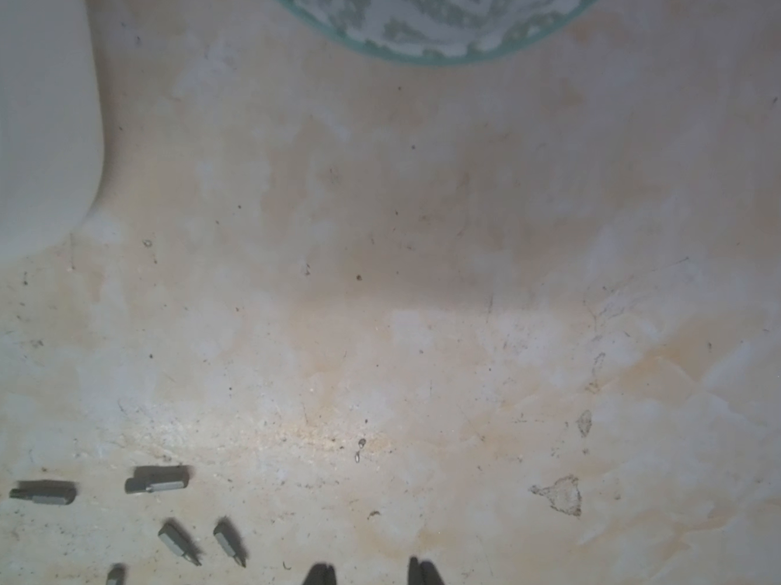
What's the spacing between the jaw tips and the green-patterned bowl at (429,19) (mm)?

From the end effector fingertips to the green-patterned bowl at (429,19) it is 147 mm.

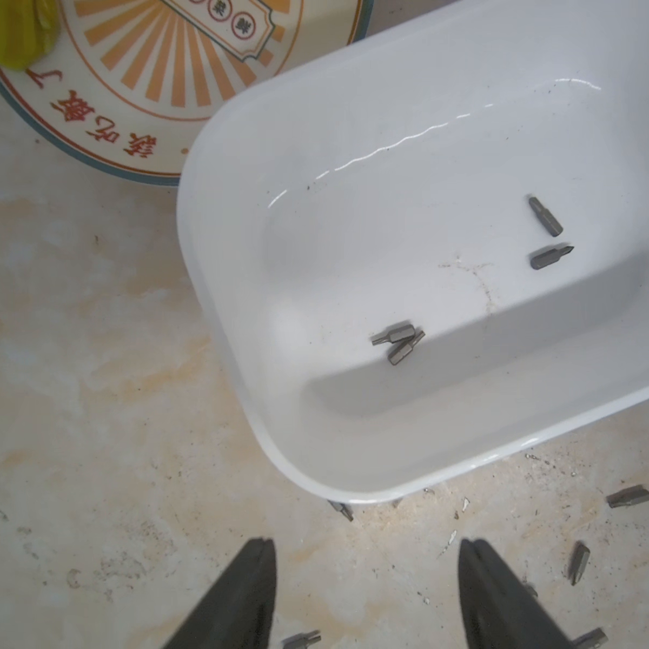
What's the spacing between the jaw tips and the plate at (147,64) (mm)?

From the end effector fingertips to the plate at (147,64) it is 231 mm.

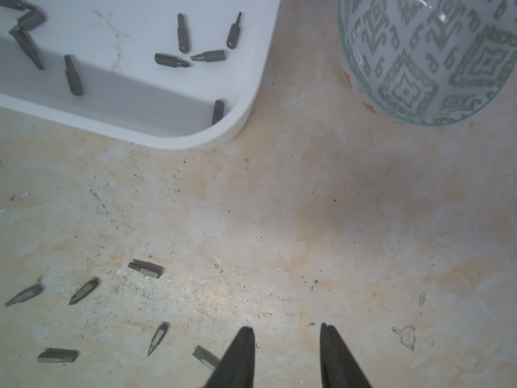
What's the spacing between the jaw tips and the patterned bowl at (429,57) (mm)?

From the end effector fingertips to the patterned bowl at (429,57) it is 205 mm.

